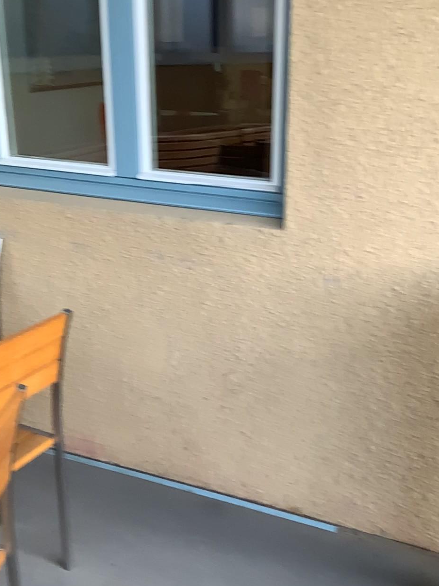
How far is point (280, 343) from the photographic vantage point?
2.40 m

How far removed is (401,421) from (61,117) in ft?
9.81

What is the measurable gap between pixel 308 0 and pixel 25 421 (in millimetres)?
1750

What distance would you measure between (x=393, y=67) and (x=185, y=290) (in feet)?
3.18

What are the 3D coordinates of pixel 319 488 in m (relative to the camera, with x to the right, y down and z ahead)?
(0.33, 0.65, 2.50)

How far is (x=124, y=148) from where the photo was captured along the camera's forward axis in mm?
2580

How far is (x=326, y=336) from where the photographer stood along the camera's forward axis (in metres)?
2.32

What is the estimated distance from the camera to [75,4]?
14.2 feet

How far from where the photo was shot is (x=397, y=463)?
2345mm

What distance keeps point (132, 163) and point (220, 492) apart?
1202mm

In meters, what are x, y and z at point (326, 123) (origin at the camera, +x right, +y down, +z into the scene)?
(0.30, -0.48, 2.11)

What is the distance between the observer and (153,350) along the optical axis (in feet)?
8.58

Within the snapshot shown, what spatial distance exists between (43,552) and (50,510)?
0.25 metres

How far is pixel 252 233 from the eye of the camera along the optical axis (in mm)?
2326

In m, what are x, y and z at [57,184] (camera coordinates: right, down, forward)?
(-0.57, -0.38, 2.65)

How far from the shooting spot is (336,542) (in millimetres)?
2406

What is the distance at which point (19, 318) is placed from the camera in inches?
112

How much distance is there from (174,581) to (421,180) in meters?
1.37
